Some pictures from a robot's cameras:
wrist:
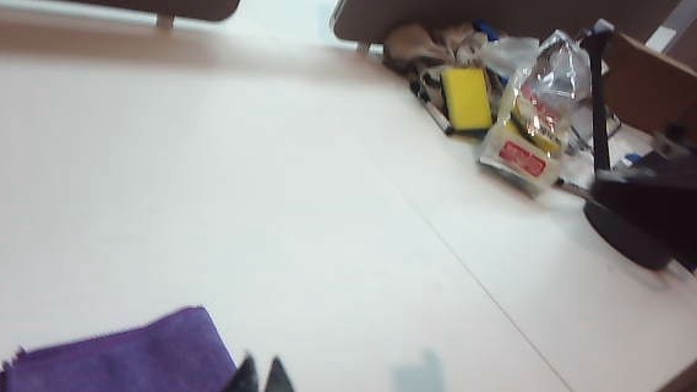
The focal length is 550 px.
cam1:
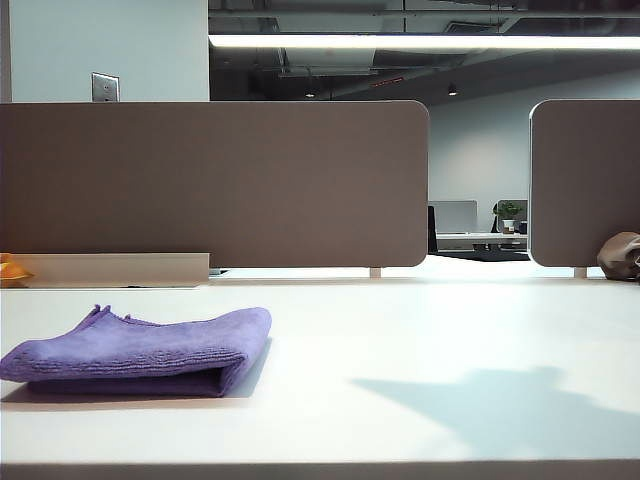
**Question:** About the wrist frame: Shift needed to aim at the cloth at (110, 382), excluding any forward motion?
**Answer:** 12.9 cm left, then 23.3 cm down

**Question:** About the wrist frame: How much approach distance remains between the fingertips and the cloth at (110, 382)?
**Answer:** 18.7 cm

